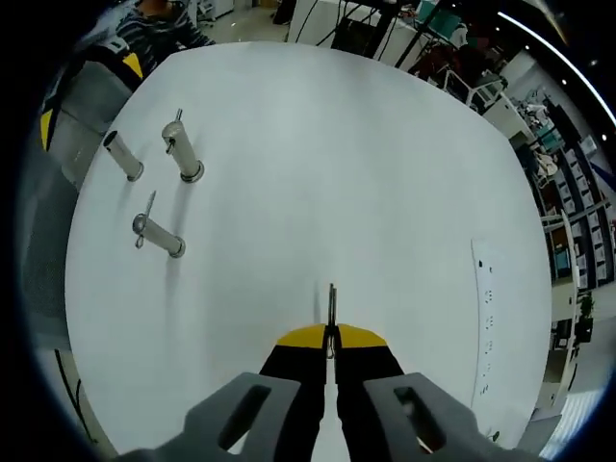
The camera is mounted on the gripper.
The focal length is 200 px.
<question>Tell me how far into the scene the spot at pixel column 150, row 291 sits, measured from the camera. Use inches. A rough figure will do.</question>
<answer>5</answer>
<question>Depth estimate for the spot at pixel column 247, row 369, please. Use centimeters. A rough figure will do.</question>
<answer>13</answer>
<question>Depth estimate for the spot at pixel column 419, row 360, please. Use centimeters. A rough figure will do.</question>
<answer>17</answer>
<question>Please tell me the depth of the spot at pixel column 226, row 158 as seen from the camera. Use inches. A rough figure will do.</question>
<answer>7</answer>
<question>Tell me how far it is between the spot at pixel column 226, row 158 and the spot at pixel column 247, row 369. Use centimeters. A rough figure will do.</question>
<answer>20</answer>
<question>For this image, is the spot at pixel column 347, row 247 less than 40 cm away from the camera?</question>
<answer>Yes.</answer>
